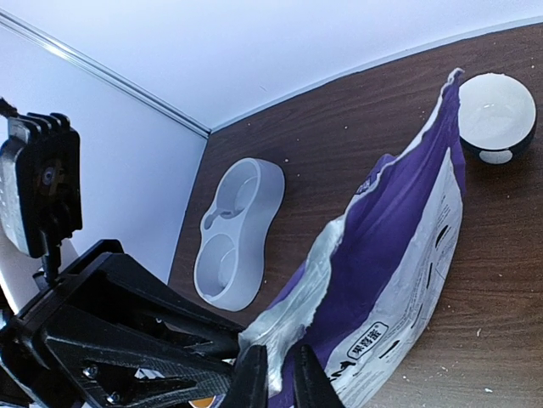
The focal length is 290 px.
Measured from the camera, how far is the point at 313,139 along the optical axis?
53.8cm

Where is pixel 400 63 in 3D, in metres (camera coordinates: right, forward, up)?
(0.229, 0.455, 0.255)

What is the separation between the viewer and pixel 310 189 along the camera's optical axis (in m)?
0.497

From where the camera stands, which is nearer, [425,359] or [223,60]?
[425,359]

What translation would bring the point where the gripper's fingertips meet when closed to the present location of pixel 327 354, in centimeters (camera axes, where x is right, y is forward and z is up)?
(2.0, 1.7, -1.0)

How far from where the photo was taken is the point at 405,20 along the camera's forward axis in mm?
406

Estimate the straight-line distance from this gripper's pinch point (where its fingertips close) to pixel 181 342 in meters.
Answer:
0.069

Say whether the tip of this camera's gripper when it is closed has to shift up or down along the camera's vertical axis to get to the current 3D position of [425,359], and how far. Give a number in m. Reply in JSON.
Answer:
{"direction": "down", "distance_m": 0.128}

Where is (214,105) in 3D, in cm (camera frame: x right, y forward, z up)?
(-17.6, 78.2, 27.5)

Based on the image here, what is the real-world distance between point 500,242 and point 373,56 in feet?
1.380

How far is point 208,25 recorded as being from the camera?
1.696ft

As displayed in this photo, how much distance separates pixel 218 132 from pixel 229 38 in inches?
13.08

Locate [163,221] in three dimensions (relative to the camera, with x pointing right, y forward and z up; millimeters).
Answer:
(-325, 790, -56)

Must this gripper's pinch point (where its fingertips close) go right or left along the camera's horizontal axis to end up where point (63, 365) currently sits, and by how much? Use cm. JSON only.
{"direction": "left", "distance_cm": 9.0}

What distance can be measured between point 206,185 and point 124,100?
1.182 feet

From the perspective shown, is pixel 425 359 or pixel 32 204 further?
pixel 425 359

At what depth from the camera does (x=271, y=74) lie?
62.5cm

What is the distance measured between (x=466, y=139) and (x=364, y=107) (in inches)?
9.33

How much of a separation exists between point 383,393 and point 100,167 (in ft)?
2.570

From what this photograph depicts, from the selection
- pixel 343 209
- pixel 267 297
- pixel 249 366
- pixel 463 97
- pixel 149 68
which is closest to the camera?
pixel 249 366

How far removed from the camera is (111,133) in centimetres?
69.4

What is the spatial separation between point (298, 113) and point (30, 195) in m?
0.575

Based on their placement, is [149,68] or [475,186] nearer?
[475,186]

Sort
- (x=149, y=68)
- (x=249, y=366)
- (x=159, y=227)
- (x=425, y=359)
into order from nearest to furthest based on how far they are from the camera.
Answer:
(x=249, y=366)
(x=425, y=359)
(x=149, y=68)
(x=159, y=227)

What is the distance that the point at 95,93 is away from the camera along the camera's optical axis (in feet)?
2.163

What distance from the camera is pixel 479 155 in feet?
0.884

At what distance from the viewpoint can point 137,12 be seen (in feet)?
1.599
